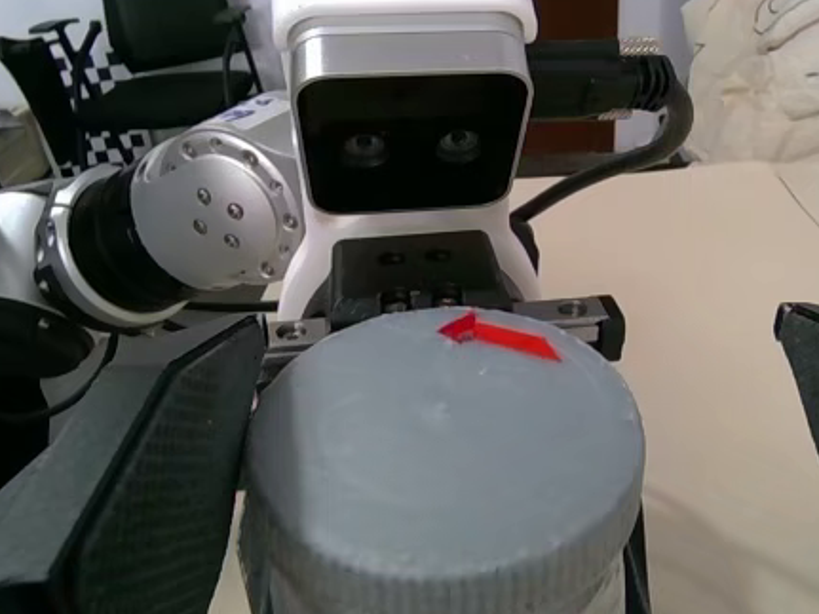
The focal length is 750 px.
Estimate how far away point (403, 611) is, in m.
0.070
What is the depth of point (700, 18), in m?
1.182
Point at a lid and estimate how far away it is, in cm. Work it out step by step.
Pixel: (445, 485)
Edges: (247, 471), (643, 471)
Span in pixels = 643 - 247 = 396 px
Real span: about 4.4 cm
Distance from the camera = focal length * real span / span in pixels = 750 * 4.4 / 396 = 8.3 cm
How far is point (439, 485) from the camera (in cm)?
7.8
